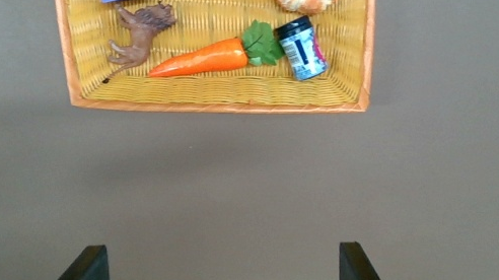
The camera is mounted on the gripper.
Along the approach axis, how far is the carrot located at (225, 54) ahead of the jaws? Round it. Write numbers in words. fifteen inches
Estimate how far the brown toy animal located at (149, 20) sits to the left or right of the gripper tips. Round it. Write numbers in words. left five inches
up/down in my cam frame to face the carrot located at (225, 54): up
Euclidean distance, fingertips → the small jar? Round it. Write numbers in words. fifteen inches
